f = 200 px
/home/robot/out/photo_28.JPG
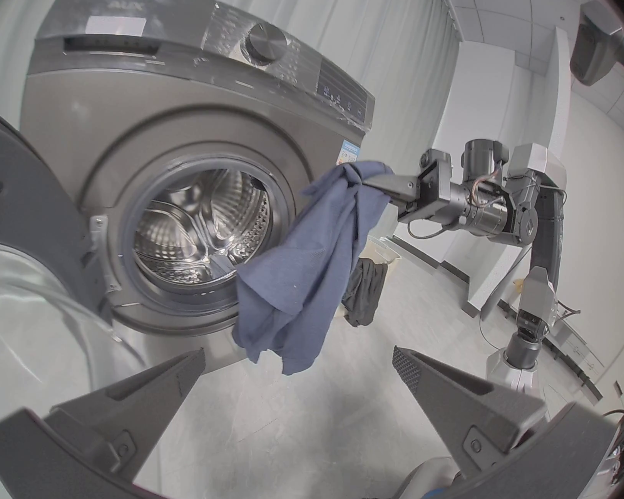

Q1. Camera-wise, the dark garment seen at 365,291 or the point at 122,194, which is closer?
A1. the point at 122,194

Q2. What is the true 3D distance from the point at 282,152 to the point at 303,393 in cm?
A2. 69.0 centimetres

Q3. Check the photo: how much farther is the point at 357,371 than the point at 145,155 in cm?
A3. 53.0 centimetres

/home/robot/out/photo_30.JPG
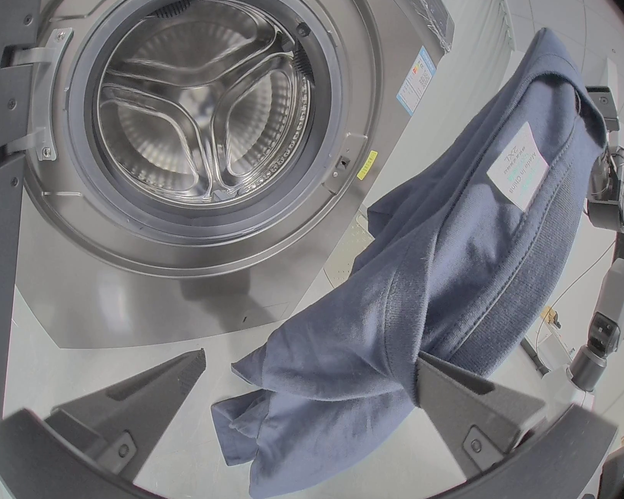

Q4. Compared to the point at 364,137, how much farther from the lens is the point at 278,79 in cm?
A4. 11.4 centimetres

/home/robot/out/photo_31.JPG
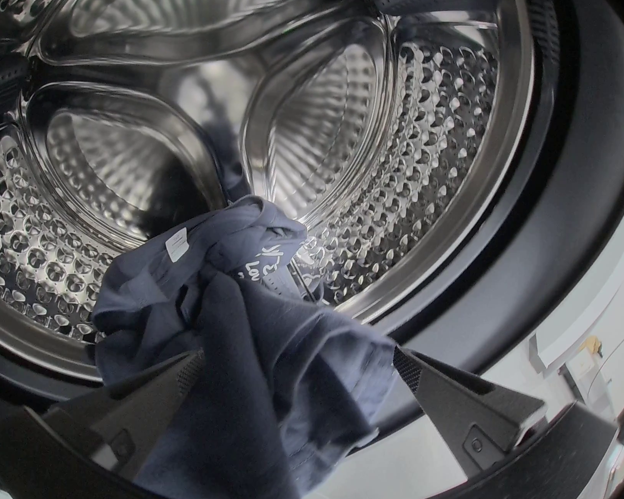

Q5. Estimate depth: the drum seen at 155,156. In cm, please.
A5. 17.7 centimetres

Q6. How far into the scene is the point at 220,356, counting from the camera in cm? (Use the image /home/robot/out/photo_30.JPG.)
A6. 40.4 centimetres

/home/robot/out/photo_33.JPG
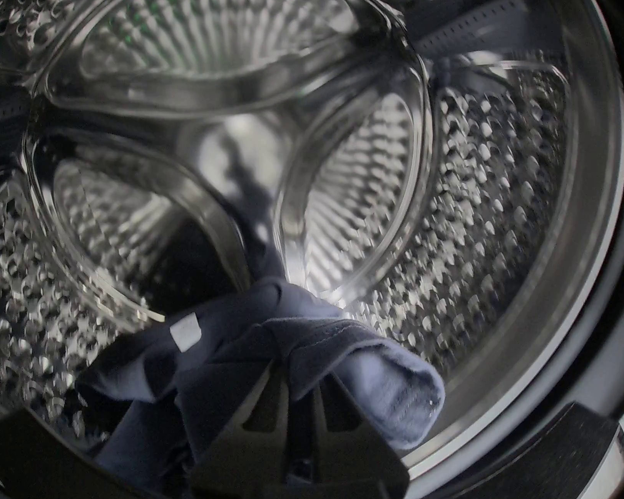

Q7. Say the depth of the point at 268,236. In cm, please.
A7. 19.8 centimetres

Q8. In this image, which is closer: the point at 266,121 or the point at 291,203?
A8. the point at 266,121

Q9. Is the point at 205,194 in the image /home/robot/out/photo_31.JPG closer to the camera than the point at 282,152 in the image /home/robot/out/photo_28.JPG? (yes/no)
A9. yes

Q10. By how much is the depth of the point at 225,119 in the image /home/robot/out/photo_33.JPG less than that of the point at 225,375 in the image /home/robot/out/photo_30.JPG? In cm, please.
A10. 23.6 centimetres

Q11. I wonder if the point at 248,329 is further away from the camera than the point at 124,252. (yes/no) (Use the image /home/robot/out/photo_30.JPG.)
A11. yes

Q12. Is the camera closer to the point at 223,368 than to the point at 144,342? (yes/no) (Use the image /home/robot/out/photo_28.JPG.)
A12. no

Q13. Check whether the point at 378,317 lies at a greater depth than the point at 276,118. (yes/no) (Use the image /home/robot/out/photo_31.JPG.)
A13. no

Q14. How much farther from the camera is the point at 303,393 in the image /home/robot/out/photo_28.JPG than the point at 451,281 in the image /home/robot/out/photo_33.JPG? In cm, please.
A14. 35.2 centimetres

